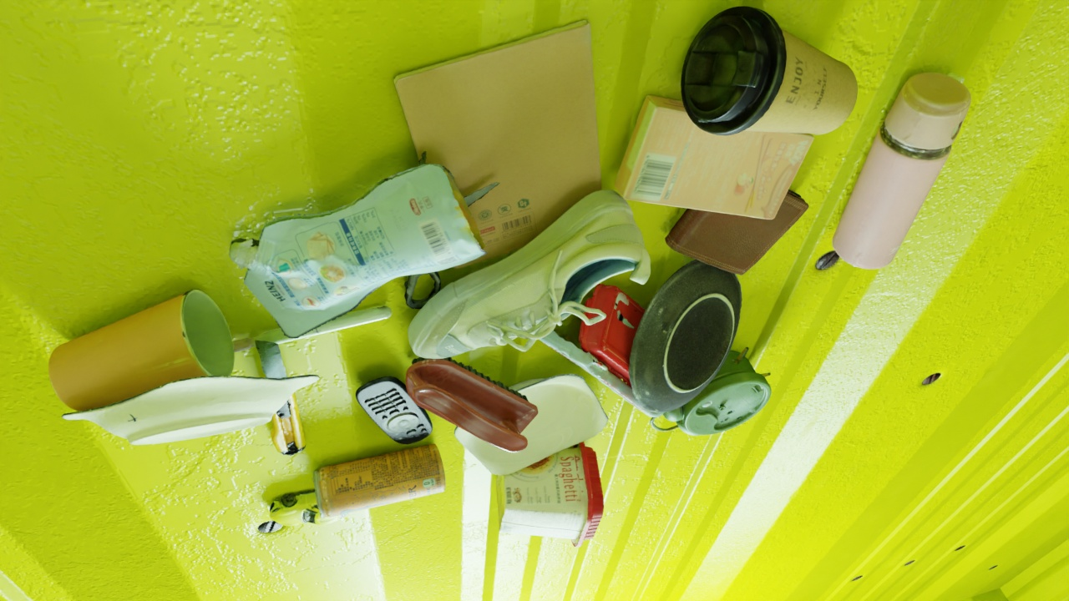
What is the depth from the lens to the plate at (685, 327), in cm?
81.4
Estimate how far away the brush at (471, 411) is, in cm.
78.6
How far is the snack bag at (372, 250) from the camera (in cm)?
61.4
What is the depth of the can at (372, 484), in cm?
89.2
